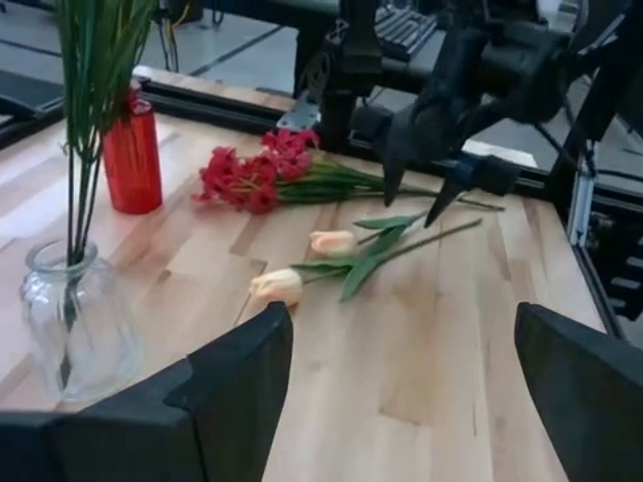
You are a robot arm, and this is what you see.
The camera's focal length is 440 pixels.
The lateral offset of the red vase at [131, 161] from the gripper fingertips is 25cm left.
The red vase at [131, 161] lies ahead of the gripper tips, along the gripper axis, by 35cm.
